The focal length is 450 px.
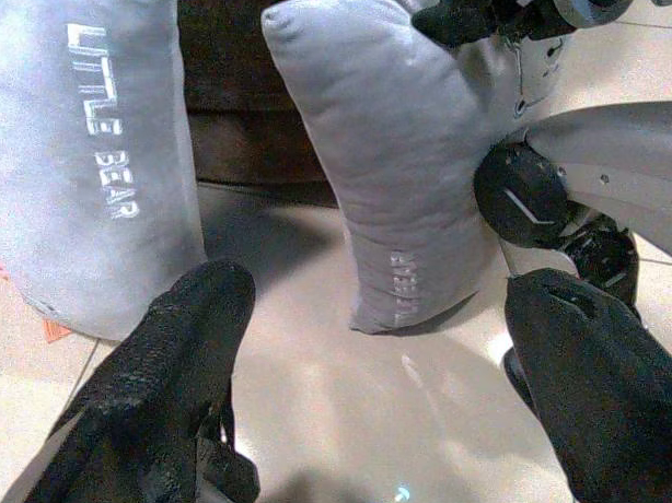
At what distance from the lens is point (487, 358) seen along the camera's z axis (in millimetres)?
564

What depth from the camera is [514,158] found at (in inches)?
13.20

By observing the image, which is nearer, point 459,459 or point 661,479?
point 661,479

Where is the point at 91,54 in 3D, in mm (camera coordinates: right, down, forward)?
(-166, -134, 305)

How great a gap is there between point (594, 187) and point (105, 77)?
346mm

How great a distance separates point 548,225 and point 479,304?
26.9cm

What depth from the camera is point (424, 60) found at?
293mm

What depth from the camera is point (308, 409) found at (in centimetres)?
53.1

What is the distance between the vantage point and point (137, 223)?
1.270 feet

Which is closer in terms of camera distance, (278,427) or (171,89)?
(171,89)

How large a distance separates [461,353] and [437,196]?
273 millimetres

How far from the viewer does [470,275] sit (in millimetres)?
481

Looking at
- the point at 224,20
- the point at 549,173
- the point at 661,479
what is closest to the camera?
the point at 661,479

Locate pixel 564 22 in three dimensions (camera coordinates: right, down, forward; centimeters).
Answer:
(12.9, -13.0, 25.0)

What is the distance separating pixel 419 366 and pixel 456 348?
0.181 feet

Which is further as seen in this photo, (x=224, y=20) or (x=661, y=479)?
(x=224, y=20)

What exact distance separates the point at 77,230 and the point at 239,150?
0.232 meters

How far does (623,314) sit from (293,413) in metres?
0.499

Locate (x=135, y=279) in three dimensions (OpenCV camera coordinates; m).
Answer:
(-0.188, 0.026, 0.421)

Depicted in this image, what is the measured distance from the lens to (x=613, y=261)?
1.190 ft

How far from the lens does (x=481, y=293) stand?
0.600 m

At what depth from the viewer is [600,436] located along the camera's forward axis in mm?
70

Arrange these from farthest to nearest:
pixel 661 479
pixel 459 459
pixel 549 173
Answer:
pixel 459 459
pixel 549 173
pixel 661 479
